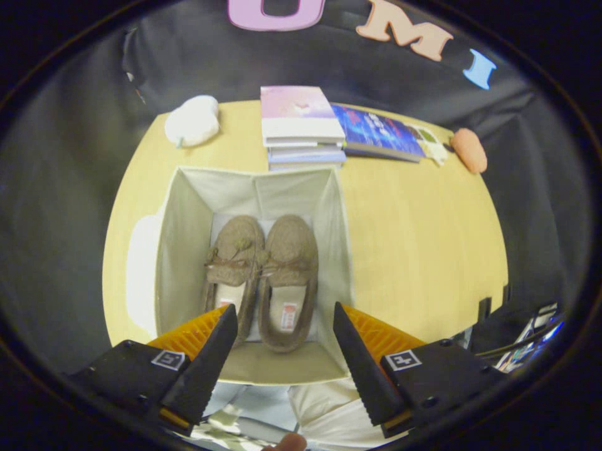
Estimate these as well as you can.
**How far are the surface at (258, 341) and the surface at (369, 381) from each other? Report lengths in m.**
0.256 m

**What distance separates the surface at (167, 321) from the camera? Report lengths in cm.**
16.1 cm

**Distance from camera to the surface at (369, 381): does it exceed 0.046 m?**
yep

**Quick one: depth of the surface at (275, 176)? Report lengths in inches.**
9.0 in

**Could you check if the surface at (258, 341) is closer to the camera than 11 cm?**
nope

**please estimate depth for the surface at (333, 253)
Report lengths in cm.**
22.8 cm

